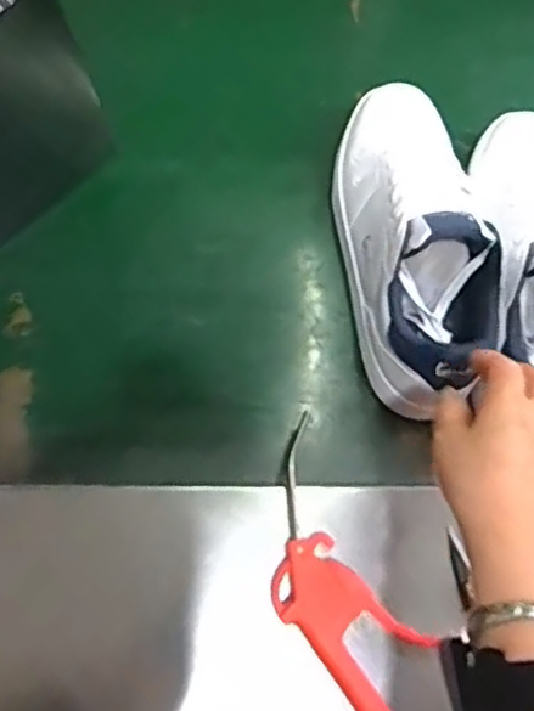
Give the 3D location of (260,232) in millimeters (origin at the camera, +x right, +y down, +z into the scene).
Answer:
(-5, -107, 668)

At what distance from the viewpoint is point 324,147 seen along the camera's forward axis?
27.09 inches

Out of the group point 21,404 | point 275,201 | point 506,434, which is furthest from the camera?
point 275,201

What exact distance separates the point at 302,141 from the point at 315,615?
0.386 meters

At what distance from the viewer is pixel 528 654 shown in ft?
1.249

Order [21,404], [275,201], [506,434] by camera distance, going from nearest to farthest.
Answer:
[506,434], [21,404], [275,201]

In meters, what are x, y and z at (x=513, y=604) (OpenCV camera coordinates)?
(0.113, 0.112, 0.395)

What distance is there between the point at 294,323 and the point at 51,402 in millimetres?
204

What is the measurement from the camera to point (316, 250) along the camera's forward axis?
2.179 ft

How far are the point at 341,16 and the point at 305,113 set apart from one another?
0.125m

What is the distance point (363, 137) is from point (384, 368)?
0.199 metres

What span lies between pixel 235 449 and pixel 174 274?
0.154 m

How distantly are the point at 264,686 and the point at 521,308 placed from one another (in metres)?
0.336

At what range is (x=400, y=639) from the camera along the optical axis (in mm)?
566

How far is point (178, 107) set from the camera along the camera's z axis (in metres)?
0.678

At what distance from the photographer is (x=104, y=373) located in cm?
62.8

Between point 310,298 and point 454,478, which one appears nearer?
point 454,478

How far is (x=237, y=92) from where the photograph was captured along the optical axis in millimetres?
690

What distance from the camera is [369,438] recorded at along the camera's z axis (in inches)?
25.01

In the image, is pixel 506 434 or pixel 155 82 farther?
pixel 155 82

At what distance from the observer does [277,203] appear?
0.676 metres

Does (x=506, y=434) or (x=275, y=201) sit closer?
(x=506, y=434)

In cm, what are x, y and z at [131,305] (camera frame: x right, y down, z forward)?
(-11.3, -4.3, 64.7)
